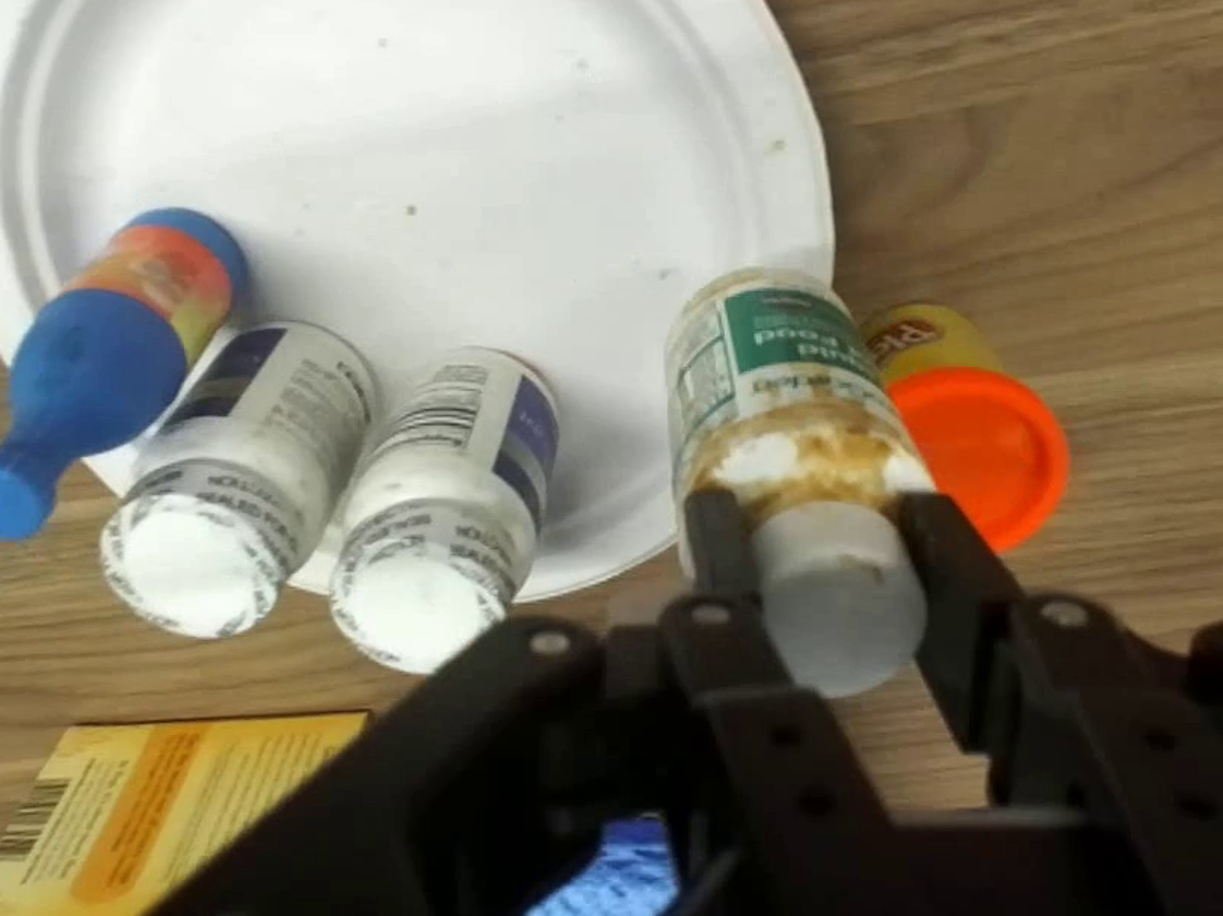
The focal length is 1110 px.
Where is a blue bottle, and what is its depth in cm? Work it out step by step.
Position in the image: (118, 335)
Endpoints: (36, 317), (145, 426)
Apparent size = √((145 − 36)² + (426 − 317)²) = 154 px
Actual size ≈ 3.2 cm
Depth = focal length × actual size / apparent size = 1110 × 3.2 / 154 = 23.1 cm
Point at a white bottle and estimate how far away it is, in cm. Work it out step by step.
Position in the image: (213, 531)
Endpoints: (156, 435), (329, 521)
Apparent size = √((329 − 156)² + (521 − 435)²) = 193 px
Actual size ≈ 4.3 cm
Depth = focal length × actual size / apparent size = 1110 × 4.3 / 193 = 24.7 cm
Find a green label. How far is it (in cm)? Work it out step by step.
Position in the image: (790, 328)
Endpoints: (728, 328), (860, 338)
Apparent size = √((860 − 728)² + (338 − 328)²) = 132 px
Actual size ≈ 2.6 cm
Depth = focal length × actual size / apparent size = 1110 × 2.6 / 132 = 21.9 cm
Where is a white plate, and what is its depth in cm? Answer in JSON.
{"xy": [441, 67], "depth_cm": 26.7}
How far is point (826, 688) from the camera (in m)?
0.162
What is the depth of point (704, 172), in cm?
27.3
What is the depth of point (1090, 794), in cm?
9.5
